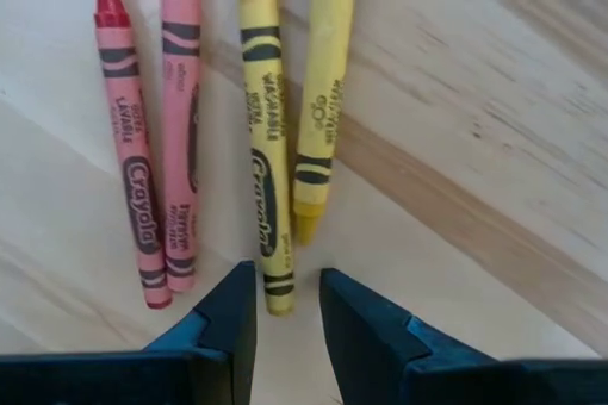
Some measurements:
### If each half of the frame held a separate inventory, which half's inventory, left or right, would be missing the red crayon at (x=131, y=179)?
right

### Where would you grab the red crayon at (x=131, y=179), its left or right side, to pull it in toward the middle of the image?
right

